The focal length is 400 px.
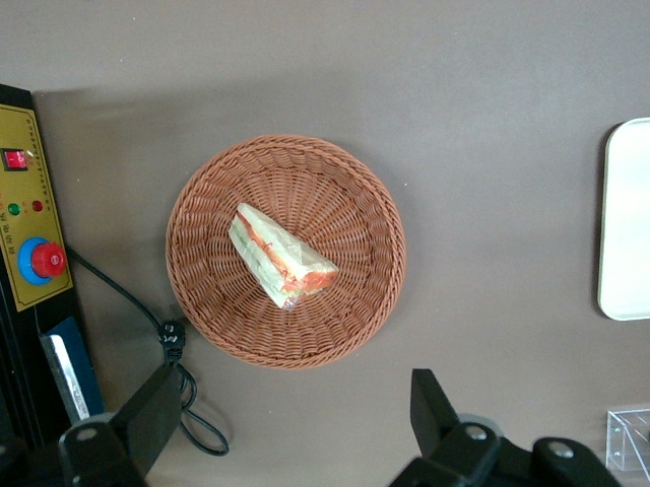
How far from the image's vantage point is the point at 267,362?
510 mm

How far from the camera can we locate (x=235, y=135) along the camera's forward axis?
502 millimetres

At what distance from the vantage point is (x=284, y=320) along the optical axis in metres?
0.539

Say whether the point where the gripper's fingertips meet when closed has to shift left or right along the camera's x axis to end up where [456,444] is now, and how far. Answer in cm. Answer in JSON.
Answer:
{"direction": "right", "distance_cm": 4.5}

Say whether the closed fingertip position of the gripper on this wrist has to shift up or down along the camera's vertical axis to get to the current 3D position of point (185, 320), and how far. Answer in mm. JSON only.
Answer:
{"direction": "down", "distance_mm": 48}

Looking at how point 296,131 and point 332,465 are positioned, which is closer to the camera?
point 296,131

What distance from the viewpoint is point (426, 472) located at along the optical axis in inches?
3.28

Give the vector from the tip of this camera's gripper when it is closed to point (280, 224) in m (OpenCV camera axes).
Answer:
(-0.048, -0.083, 0.343)

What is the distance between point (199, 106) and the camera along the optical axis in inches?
19.49

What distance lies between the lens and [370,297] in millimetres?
511

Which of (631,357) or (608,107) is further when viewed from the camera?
(631,357)

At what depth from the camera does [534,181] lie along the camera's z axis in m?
0.507

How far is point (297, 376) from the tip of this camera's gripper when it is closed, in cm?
43.0

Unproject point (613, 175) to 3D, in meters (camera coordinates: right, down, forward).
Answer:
(0.365, -0.094, 0.499)

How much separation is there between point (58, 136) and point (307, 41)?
0.342m

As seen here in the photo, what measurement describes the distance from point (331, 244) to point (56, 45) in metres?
0.420

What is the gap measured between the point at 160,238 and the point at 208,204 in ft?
0.308

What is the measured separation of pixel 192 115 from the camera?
1.633 feet

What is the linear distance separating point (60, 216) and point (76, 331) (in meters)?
0.156

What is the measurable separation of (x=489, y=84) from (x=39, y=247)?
1.907ft

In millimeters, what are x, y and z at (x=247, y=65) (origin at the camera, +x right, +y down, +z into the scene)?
(-99, -227, 484)

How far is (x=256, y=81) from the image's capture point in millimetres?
488

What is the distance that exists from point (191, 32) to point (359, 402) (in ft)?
1.782

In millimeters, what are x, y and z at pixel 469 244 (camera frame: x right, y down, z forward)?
(190, -6, 526)

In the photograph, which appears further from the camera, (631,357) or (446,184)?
(631,357)
